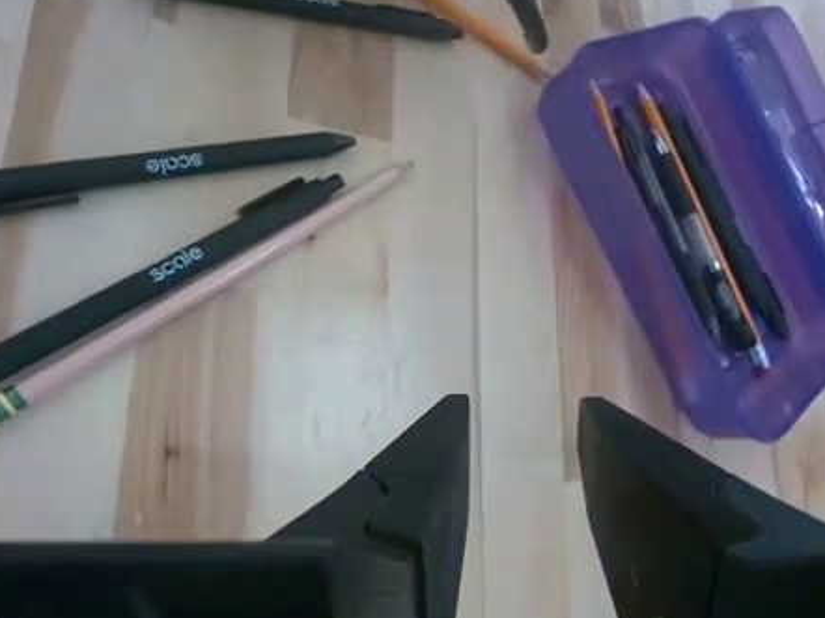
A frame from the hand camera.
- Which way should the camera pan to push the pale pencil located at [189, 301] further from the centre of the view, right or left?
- Right.
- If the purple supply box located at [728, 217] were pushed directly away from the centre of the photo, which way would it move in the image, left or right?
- Right.
